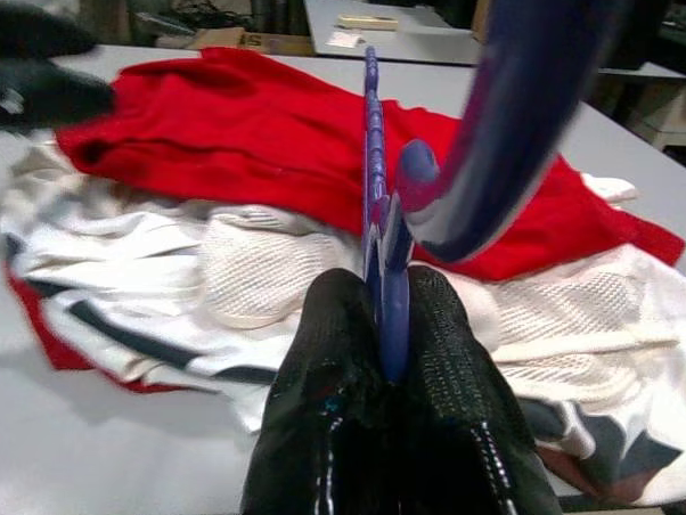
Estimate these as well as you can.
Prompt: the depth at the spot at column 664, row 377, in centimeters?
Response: Roughly 22.3 centimeters

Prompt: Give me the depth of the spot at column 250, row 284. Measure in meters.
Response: Roughly 0.225 meters

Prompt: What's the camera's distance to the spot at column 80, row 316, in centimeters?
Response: Roughly 21.6 centimeters

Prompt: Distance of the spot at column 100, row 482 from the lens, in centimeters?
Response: Roughly 18.5 centimeters

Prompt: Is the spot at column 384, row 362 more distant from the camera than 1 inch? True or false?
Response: True

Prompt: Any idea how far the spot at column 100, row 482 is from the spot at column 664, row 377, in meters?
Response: Roughly 0.261 meters

